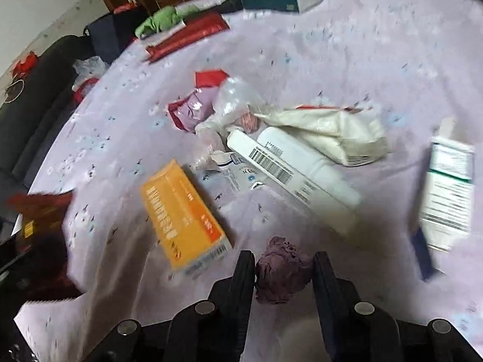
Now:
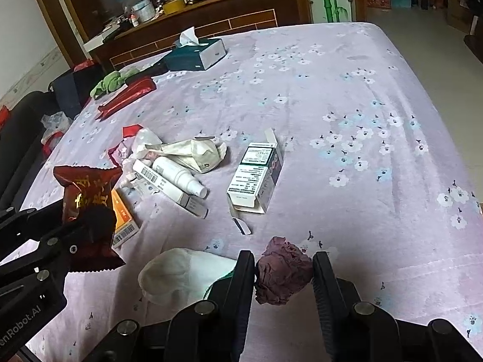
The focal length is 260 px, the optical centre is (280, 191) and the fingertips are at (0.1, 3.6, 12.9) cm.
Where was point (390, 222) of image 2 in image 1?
out of view
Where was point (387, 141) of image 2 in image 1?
out of view
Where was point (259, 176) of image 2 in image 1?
[464, 200]
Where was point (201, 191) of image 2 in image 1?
[359, 203]
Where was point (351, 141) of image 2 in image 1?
out of view
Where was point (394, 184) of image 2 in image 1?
out of view
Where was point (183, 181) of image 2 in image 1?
[325, 180]
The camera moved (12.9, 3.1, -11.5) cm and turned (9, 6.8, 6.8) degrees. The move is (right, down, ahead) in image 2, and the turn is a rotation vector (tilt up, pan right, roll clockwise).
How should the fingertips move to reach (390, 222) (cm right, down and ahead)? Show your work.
Same point in image 1: out of view, so can't triangulate
Depth: about 24.3 cm
Right of the camera: about 11.0 cm
Down from the camera: about 3.2 cm
From the fingertips = (right, down, depth) - fingertips = (11.0, 3.2, 24.3) - (0.1, 3.6, 12.9) = (10.9, -0.4, 11.4) cm
Between the fingers? no
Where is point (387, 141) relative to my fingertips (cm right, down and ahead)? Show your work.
Same point in image 1: out of view, so can't triangulate
Depth: about 31.2 cm
Right of the camera: about 13.8 cm
Down from the camera: about -6.5 cm
From the fingertips = (right, down, depth) - fingertips = (13.8, -6.5, 31.2) - (0.1, 3.6, 12.9) = (13.7, -10.1, 18.3) cm
Between the fingers? no
